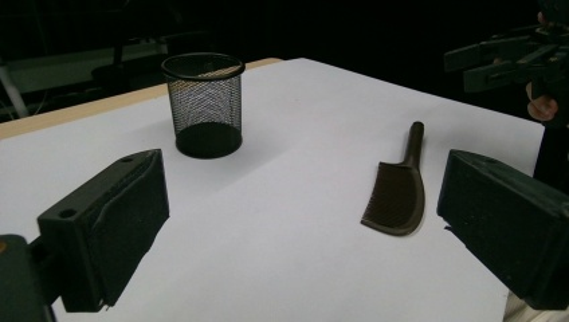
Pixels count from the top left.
Q1. From the camera, how far is the comb at (397, 195)?
a: 30.0cm
b: 63.1cm
c: 91.5cm
d: 43.5cm
A1. a

Q2. From the camera, how far is the spot at pixel (526, 158)?
a: 84.0cm
b: 384.6cm
c: 179.7cm
d: 39.3cm
A2. d

Q3. From the camera, how far is the spot at pixel (83, 283)?
a: 6.0cm
b: 4.2cm
c: 8.6cm
A3. a

